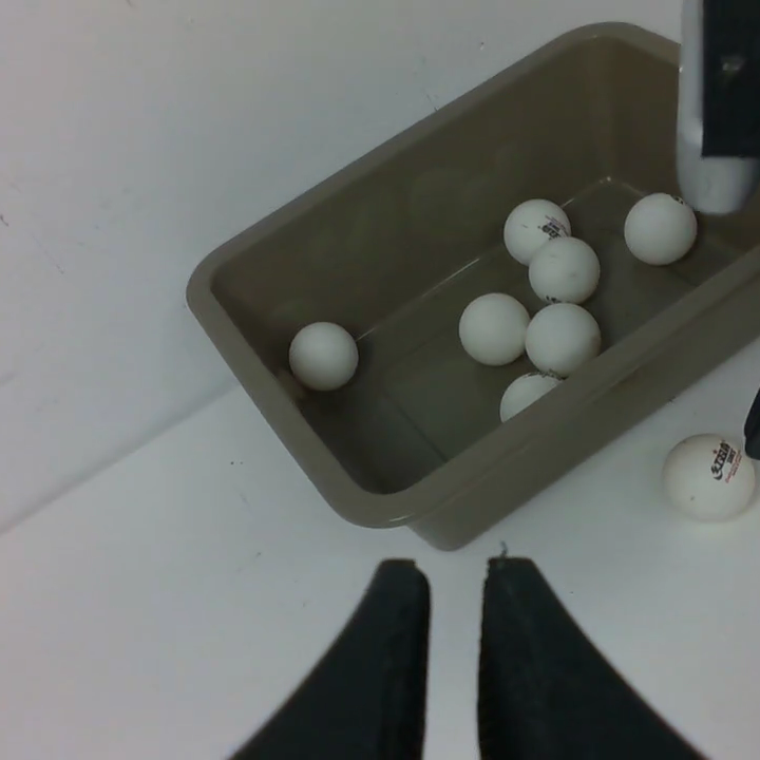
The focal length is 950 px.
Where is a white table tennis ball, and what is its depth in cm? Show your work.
Pixel: (708, 468)
Endpoints: (663, 478), (755, 478)
Size in the image = 755 − 663 = 92 px
Physical size ≈ 3.9 cm
Distance = focal length × physical size ÷ size in the image = 950 × 3.9 ÷ 92 = 40.3 cm
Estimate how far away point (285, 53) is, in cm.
48.8
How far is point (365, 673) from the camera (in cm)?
8.7
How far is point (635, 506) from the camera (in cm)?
46.0
